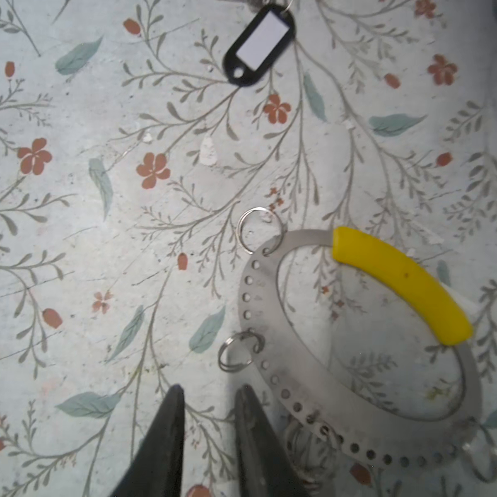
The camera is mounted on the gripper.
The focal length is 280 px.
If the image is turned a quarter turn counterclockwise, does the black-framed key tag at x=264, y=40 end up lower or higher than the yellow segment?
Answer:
lower
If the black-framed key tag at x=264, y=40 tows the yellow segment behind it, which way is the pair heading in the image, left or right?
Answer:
left
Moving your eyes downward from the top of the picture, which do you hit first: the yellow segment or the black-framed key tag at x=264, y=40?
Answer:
the black-framed key tag
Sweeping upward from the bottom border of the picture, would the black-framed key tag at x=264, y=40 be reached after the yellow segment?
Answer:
yes
